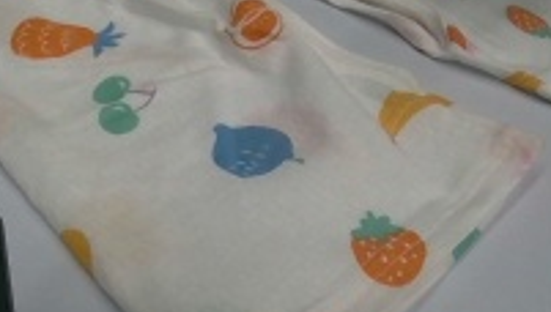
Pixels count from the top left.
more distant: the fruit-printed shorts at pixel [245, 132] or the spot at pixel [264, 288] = fruit-printed shorts at pixel [245, 132]
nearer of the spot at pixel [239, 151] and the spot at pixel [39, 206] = spot at pixel [39, 206]
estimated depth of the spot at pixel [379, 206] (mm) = 200
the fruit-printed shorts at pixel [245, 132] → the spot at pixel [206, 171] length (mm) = 24
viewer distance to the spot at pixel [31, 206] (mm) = 180
